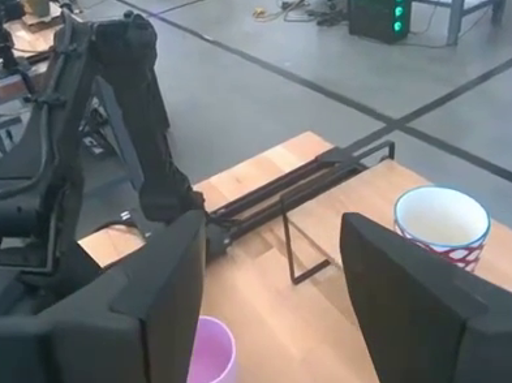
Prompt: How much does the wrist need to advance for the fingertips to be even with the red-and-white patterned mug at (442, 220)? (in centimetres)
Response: About 26.9cm.

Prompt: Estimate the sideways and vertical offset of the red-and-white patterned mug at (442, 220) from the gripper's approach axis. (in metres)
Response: Right 0.184m, then down 0.141m.

